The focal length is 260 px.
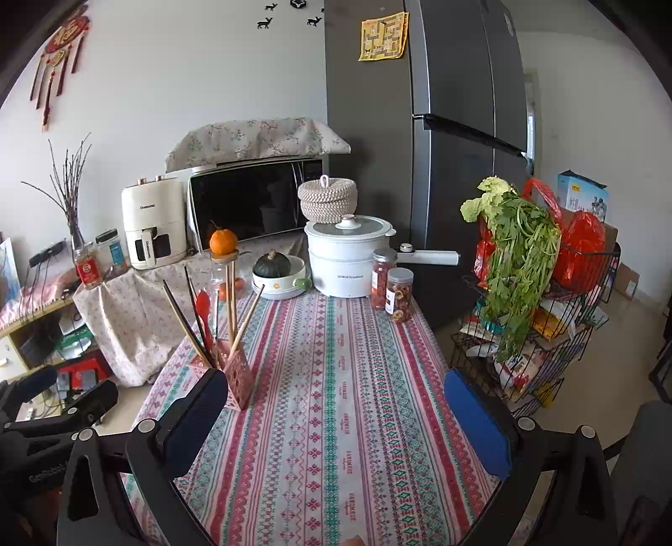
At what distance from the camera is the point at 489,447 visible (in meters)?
0.07

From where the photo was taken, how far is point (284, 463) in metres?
0.31

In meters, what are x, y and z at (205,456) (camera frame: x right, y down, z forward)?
(-0.204, 0.248, 0.304)

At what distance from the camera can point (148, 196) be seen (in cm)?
61.1

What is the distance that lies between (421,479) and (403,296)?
0.39 meters

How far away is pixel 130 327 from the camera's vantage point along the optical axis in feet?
2.27

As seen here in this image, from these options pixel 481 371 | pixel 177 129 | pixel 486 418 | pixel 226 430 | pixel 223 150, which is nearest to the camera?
pixel 486 418

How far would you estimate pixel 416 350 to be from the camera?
0.52 metres

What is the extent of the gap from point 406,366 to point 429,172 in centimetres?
54.6

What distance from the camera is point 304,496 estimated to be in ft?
0.85

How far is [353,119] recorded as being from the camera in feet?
2.80

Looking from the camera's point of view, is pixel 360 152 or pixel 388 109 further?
pixel 360 152

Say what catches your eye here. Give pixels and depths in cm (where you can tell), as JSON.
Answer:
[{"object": "jar", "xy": [227, 271]}, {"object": "white pot", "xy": [349, 261], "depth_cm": 62.7}, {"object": "pink holder", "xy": [229, 376]}, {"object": "green squash", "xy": [273, 269], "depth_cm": 67.7}]

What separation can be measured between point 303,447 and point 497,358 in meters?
0.38

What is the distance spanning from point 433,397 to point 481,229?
382 millimetres

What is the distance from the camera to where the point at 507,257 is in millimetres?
329

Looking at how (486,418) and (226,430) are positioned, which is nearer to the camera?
(486,418)

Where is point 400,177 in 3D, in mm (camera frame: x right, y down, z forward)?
(203, -386, 768)
